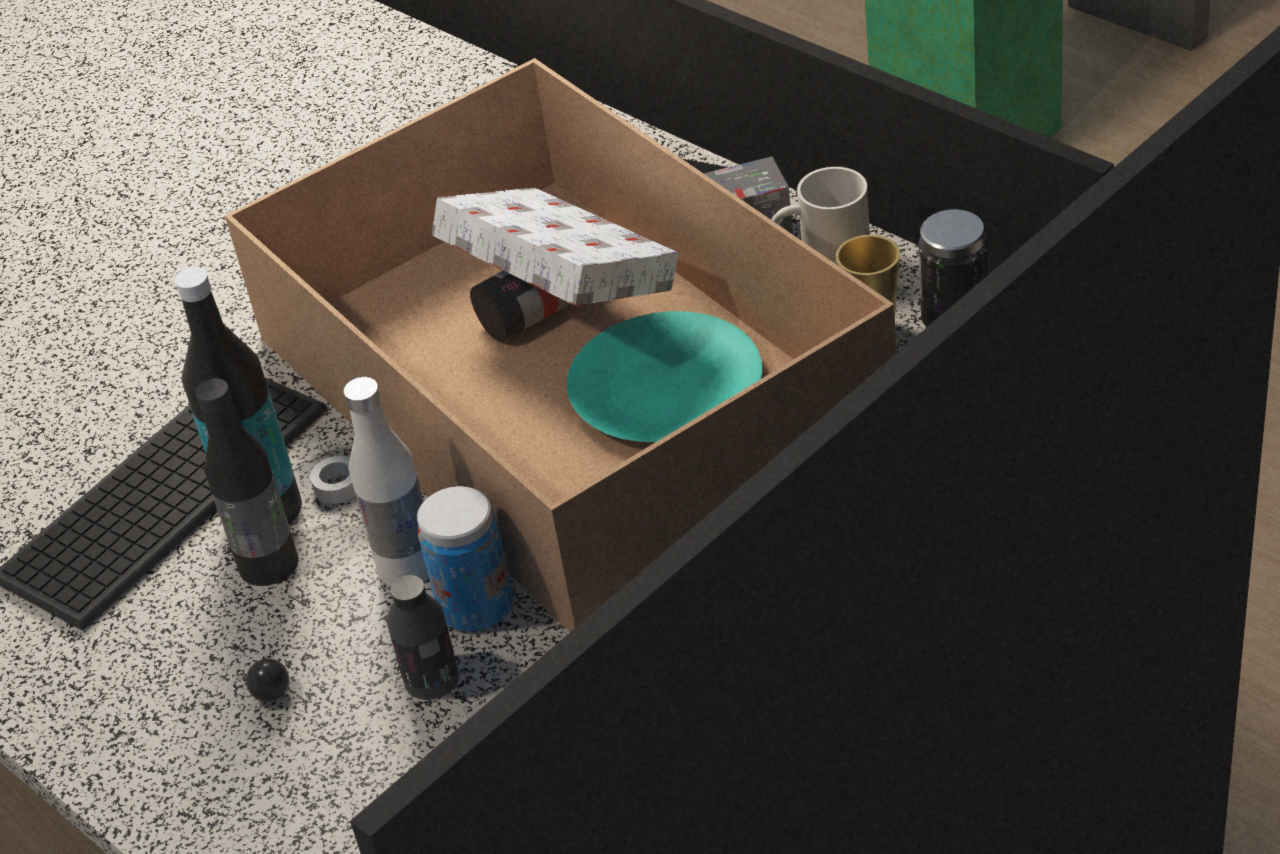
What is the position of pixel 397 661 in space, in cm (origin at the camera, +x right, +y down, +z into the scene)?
(-22.1, 21.3, 206.0)

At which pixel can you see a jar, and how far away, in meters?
(950, 260), 2.282 meters

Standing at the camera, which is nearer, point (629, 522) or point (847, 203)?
point (629, 522)

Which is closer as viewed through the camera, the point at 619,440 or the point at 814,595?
the point at 814,595

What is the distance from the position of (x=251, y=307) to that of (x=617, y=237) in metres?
0.452

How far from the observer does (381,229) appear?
250.5 centimetres

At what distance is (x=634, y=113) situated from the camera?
2.827 m

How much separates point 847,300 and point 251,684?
26.58 inches

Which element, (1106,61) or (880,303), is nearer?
(880,303)

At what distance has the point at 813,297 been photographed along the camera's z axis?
2.254 m

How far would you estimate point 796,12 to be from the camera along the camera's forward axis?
14.574 feet

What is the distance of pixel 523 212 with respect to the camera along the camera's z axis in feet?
7.789

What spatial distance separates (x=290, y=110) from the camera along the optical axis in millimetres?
2810

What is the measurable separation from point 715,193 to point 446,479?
0.412 metres

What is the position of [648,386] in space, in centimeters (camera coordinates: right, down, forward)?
(0.9, -4.2, 234.3)

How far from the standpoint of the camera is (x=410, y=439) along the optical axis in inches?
87.54

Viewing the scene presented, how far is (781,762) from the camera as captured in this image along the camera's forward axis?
1798 millimetres

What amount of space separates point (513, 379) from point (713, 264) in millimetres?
244
